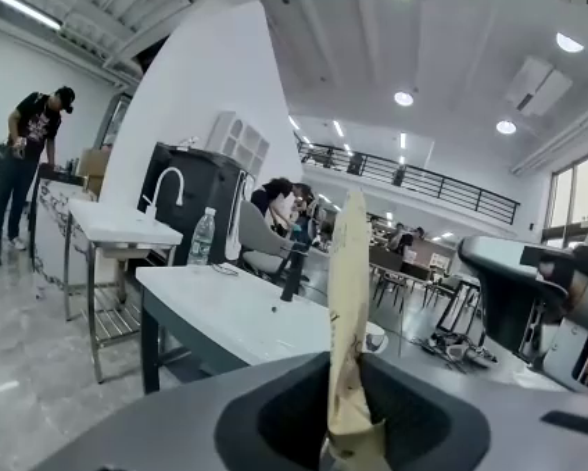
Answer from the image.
Estimate depth: the spot at (477, 93).
Approximately 11.7 feet.

Estimate depth: the spot at (443, 142).
Approximately 16.8 feet.

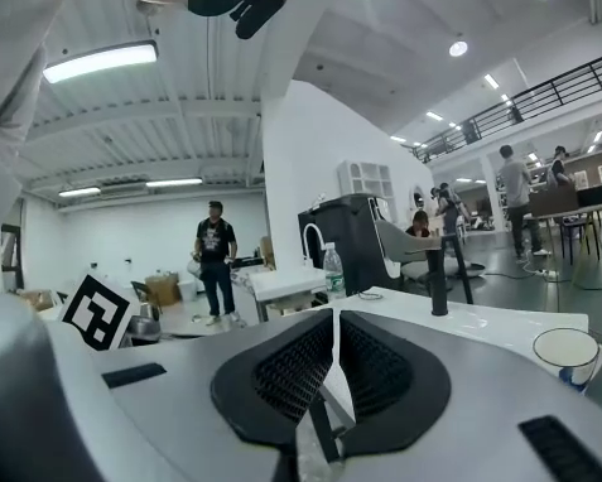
Estimate depth: the spot at (271, 194).
Approximately 6.0 feet.

Estimate depth: the spot at (197, 92).
Approximately 5.7 feet.

